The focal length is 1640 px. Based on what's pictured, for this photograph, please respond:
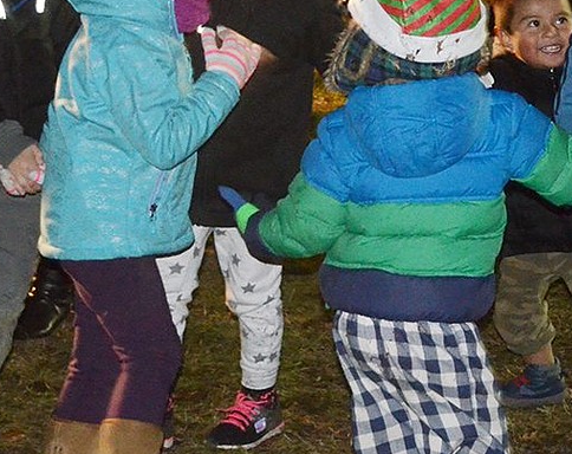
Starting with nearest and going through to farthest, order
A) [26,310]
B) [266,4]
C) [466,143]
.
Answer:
[466,143], [266,4], [26,310]

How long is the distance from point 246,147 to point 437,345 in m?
1.06

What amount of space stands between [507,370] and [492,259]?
1.78 meters

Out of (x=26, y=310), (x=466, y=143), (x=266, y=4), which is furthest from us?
(x=26, y=310)

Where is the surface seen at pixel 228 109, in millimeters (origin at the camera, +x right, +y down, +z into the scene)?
(-143, -295, 4123)

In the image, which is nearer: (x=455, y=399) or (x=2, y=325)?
(x=455, y=399)

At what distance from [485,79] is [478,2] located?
0.55 meters

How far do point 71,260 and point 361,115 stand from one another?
35.4 inches

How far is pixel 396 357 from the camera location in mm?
3965

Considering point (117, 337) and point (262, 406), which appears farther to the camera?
point (262, 406)

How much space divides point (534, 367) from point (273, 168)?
3.90ft

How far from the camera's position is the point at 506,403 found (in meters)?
5.33

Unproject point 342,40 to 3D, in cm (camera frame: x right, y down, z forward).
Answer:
(13, -45, 391)

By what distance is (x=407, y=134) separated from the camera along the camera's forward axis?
377 cm

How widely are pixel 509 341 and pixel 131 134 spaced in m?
1.72

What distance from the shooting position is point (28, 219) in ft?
15.9

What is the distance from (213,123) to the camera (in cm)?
408

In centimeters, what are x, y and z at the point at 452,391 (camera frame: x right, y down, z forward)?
(40, 40, 397)

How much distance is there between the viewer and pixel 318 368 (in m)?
5.74

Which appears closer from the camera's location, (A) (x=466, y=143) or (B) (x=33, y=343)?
(A) (x=466, y=143)

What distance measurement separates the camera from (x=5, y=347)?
491cm

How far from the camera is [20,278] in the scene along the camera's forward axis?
15.9 ft

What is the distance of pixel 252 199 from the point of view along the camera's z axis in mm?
4773
